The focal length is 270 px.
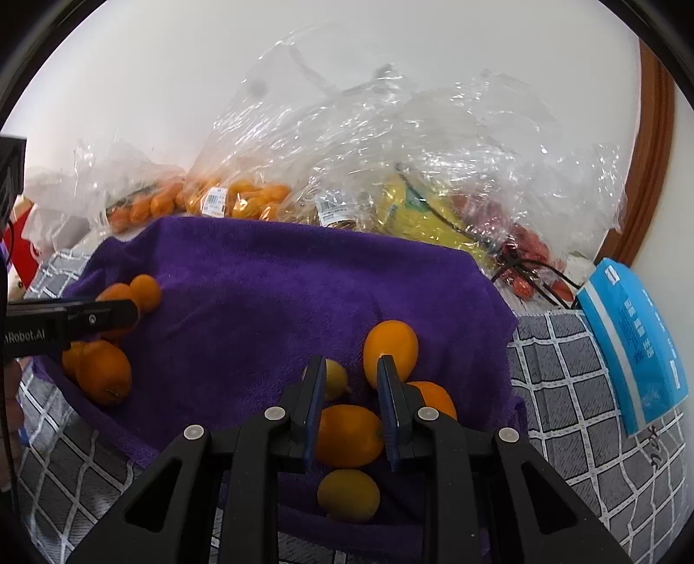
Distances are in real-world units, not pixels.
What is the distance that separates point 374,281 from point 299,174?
0.17 meters

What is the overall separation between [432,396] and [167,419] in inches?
5.83

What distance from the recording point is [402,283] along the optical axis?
0.21 meters

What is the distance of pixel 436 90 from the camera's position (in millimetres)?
167

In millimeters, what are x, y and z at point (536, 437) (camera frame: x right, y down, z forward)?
(117, 90, 122)

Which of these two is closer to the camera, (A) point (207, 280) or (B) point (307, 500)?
(B) point (307, 500)

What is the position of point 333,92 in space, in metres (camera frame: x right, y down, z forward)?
(-0.022, -0.240, 0.250)

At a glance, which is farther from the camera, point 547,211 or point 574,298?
point 547,211

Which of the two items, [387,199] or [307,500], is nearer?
[307,500]

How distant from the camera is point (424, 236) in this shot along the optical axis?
0.789 ft

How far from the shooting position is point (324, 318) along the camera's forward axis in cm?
18.6

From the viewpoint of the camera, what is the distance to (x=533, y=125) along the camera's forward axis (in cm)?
15.7

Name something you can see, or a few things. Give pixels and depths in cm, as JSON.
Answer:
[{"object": "yellow fruit", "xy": [337, 382], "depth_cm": 13.5}]

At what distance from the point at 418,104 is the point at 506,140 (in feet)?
0.28

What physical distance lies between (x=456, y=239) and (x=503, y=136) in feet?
0.36

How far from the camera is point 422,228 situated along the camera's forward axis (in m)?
0.24

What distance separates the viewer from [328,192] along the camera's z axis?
10.14 inches

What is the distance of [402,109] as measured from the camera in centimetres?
21.7
